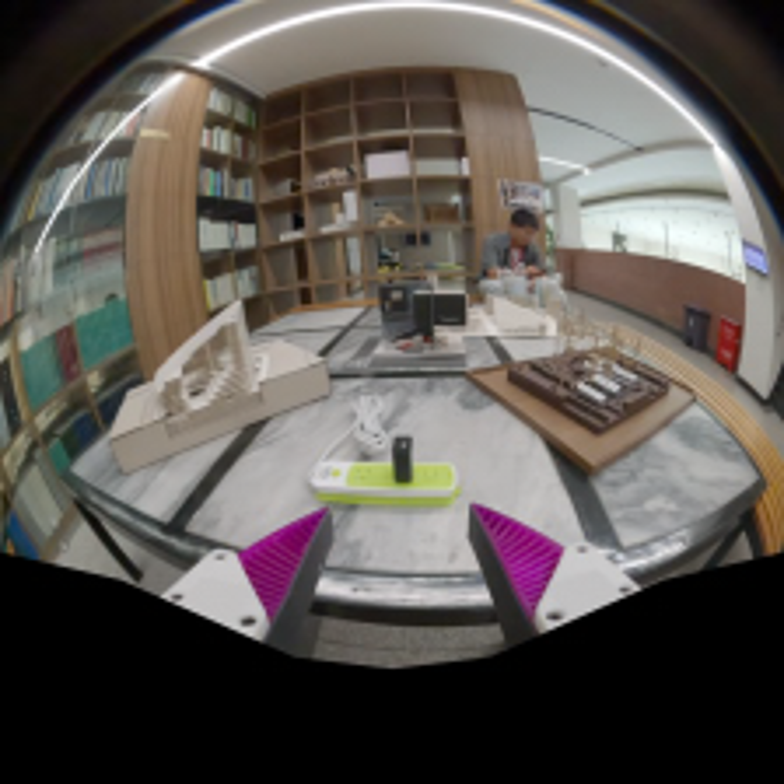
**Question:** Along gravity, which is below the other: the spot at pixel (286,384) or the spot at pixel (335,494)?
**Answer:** The spot at pixel (335,494) is lower.

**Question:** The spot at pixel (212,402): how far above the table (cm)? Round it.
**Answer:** Its height is 8 cm.

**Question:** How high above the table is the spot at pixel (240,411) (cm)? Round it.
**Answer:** Its height is 4 cm.

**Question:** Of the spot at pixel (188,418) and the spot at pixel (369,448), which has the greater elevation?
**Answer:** It's the spot at pixel (188,418).

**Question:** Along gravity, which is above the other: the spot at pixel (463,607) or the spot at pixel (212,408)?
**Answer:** The spot at pixel (212,408) is higher.

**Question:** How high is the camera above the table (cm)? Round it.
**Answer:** It's 31 cm up.

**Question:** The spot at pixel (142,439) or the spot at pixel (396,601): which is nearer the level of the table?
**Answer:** It's the spot at pixel (396,601).

